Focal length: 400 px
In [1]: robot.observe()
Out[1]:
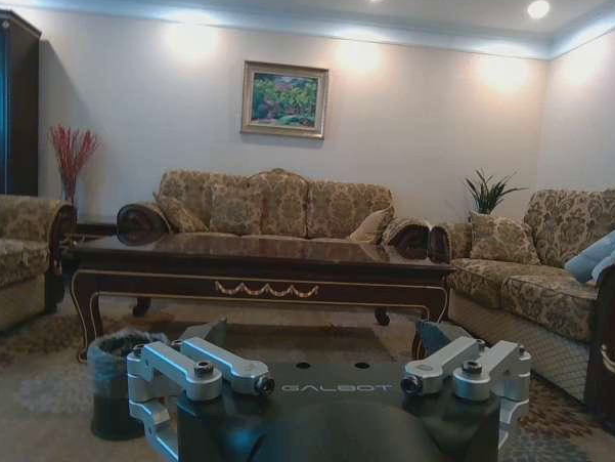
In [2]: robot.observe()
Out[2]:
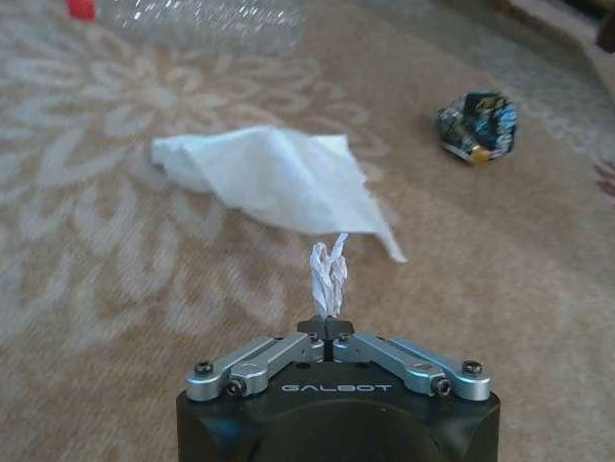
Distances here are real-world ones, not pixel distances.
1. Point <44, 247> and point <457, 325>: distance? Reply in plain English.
Roughly 0.28 m in a straight line.
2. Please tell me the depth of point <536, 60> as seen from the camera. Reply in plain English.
Estimated at 0.87 m.
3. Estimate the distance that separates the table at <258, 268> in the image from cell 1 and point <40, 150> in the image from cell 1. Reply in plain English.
3.02 m
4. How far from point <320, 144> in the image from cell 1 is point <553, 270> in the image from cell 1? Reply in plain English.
That's roughly 2.29 m.
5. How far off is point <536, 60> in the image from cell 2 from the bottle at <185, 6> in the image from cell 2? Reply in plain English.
~0.81 m
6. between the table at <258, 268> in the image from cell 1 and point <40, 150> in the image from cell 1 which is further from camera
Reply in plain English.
Point <40, 150> in the image from cell 1, it's more distant.
